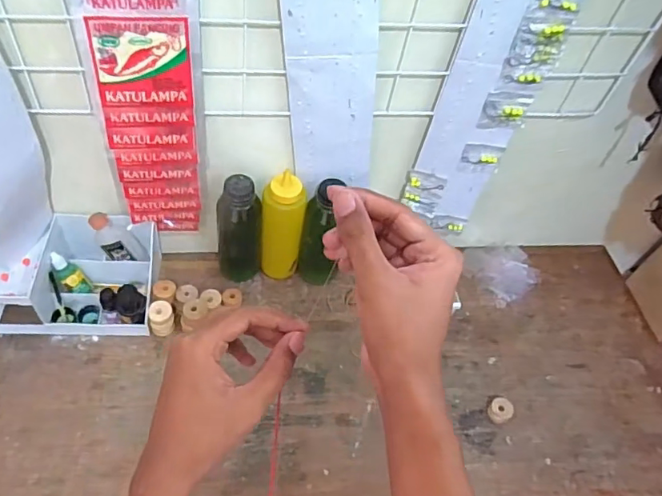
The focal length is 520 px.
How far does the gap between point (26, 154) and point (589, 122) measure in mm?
696

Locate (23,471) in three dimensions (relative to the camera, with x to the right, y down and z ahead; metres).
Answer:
(-0.371, 0.270, 0.605)

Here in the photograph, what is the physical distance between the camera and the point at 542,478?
27.19 inches

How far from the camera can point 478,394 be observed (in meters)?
0.750

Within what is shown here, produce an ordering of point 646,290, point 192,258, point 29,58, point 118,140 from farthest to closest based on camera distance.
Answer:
point 646,290, point 192,258, point 118,140, point 29,58

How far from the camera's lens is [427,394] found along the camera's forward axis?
12.23 inches

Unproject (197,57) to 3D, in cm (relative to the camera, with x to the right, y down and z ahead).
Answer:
(-14.1, -20.1, 53.7)

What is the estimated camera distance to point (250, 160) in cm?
68.3

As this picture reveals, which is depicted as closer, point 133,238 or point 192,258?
point 133,238

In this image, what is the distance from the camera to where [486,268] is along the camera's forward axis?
33.96 inches

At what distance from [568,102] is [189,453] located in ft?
1.988

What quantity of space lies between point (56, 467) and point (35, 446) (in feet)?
0.128

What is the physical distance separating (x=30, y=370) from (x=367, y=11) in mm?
609

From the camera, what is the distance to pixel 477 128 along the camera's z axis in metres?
0.647

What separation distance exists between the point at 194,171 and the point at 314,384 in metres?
0.328

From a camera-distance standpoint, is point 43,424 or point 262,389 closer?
point 262,389

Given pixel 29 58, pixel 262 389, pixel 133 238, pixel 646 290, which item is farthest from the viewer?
pixel 646 290

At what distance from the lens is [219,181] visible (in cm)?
70.1

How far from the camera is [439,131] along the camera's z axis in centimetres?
66.3

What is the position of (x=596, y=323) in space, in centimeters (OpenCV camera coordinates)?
(40.0, 11.4, 83.9)

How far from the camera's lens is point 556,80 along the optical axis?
25.82 inches

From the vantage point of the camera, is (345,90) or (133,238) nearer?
(345,90)

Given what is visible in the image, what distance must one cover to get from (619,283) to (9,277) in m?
0.922
